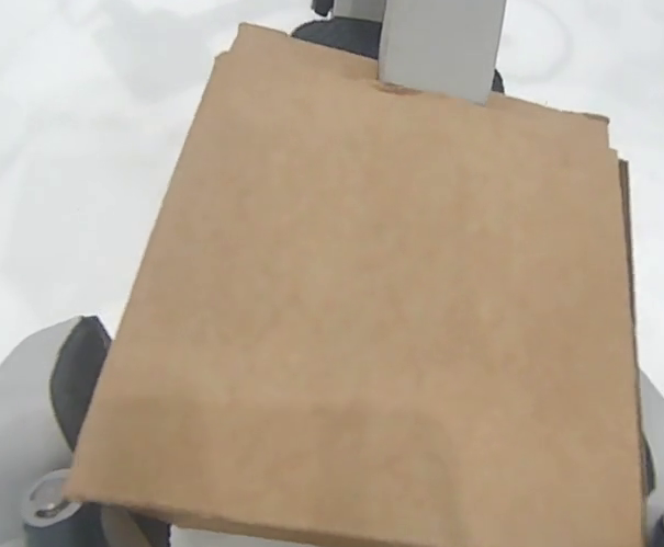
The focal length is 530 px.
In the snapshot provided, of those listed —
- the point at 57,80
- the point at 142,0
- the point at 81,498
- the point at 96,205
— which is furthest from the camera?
the point at 142,0

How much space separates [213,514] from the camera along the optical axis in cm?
6.6

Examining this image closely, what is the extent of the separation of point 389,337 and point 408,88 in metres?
0.05

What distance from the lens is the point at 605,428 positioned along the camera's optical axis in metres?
0.07

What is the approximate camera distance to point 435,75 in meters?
0.10

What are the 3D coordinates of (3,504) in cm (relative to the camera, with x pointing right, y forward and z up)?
(-4.8, 7.6, -3.4)

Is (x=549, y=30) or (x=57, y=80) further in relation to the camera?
(x=549, y=30)

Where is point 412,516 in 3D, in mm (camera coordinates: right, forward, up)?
(10, 66, -32)

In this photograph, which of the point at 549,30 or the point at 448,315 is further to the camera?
the point at 549,30

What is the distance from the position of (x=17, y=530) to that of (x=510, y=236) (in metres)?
0.09

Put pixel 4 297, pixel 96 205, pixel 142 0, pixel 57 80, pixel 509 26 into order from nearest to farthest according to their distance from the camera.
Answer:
1. pixel 4 297
2. pixel 96 205
3. pixel 57 80
4. pixel 142 0
5. pixel 509 26

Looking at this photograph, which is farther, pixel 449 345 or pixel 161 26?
pixel 161 26

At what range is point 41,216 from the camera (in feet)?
0.58

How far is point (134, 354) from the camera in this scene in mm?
75

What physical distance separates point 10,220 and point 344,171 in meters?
0.13

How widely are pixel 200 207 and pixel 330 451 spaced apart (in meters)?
0.04

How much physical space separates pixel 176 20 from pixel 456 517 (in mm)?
232

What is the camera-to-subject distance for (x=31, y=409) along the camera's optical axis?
82 mm

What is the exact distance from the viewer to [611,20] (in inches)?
11.21

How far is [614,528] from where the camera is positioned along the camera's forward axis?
6.8cm

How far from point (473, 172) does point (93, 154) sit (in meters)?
0.15

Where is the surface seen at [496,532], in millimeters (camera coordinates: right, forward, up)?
(22, 66, -35)

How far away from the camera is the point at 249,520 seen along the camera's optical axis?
6.5cm
